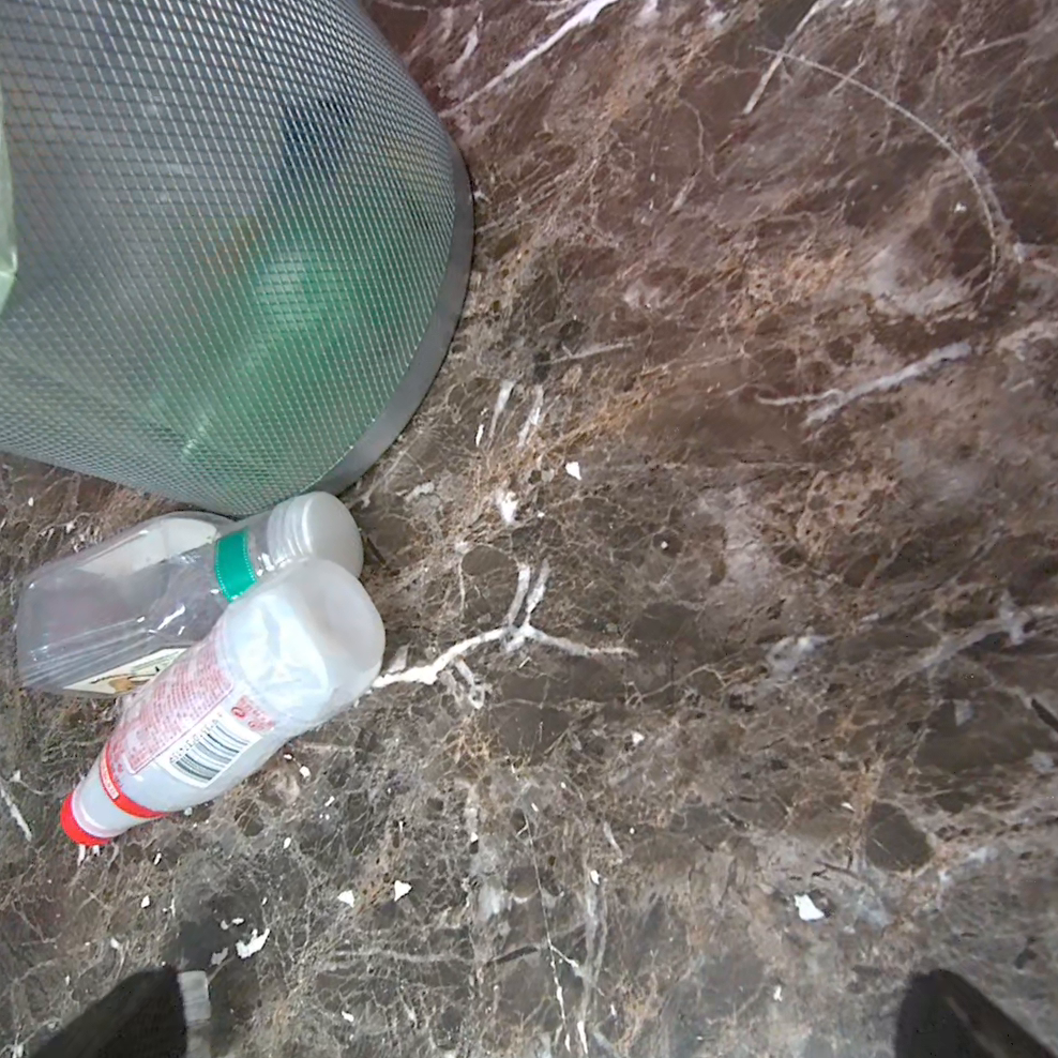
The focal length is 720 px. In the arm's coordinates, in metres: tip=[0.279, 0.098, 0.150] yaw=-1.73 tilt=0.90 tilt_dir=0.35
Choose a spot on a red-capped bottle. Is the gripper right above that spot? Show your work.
Red-capped bottle: at (229, 700)
Where the gripper would land: (780, 908)
Offset right in the picture ≈ -0.173 m
Offset up in the picture ≈ 0.063 m
Picture right, in the arm's axes = (cos(yaw), sin(yaw)) = (cos(-1.73), sin(-1.73)) = (-0.159, -0.987)
Picture up, in the arm's axes = (-sin(yaw), cos(yaw)) = (0.987, -0.159)
Move = offset right × picture right + offset up × picture up = -0.173 × (-0.159, -0.987) + 0.063 × (0.987, -0.159) = (0.090, 0.161) m
New position = tip + move = (0.279, 0.098) + (0.090, 0.161) = (0.369, 0.259) m
Distance to move = √(0.090² + 0.161²) = 0.184 m
Lined up (within 0.02 m)? 0.184 ≥ 0.02, so no
